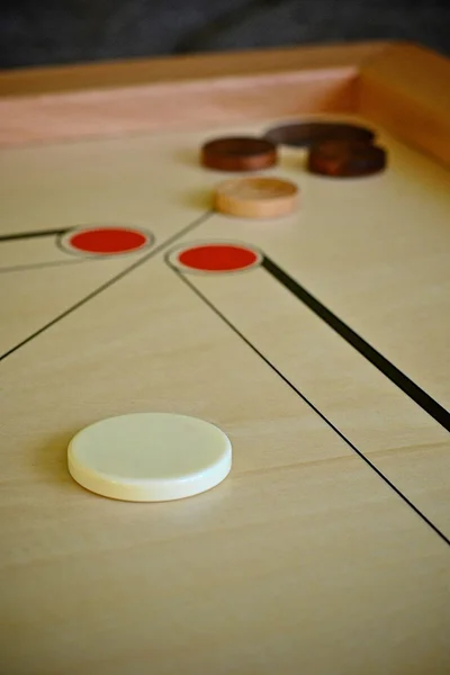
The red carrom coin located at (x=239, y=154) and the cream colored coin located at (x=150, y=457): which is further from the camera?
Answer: The red carrom coin.
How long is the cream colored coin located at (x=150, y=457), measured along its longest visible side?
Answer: 4.2 cm.
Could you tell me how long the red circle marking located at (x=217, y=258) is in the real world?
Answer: 2.6 cm.
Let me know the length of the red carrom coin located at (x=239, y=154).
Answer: 2.8 cm.
